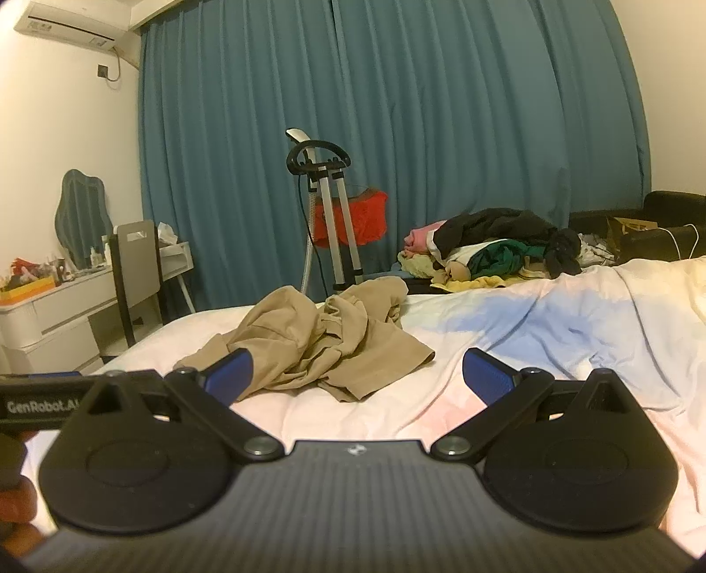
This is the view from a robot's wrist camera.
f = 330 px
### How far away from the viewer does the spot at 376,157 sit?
Depth: 5.0 feet.

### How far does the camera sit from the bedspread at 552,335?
That's 1.3 feet.

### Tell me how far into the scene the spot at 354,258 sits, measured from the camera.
Estimated at 4.3 feet.

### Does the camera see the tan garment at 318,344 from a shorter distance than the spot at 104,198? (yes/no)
Yes

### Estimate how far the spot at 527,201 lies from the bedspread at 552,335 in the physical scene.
Straight line: 4.0 feet.

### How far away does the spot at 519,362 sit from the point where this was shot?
1.2 feet, roughly.

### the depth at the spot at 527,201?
Roughly 4.6 feet.

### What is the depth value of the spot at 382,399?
It's about 1.1 feet away.

